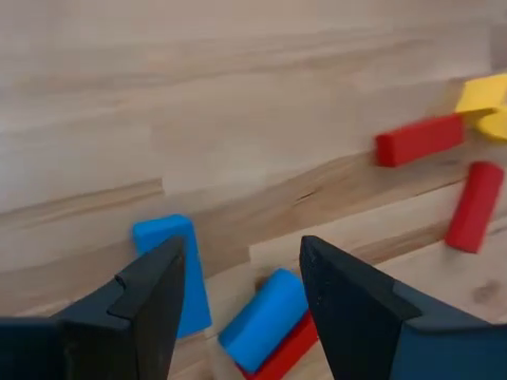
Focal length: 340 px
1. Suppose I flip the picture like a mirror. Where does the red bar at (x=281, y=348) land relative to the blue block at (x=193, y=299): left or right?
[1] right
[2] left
2
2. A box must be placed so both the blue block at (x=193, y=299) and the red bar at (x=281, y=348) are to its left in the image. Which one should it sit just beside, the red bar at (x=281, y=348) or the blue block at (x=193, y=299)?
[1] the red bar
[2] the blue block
1
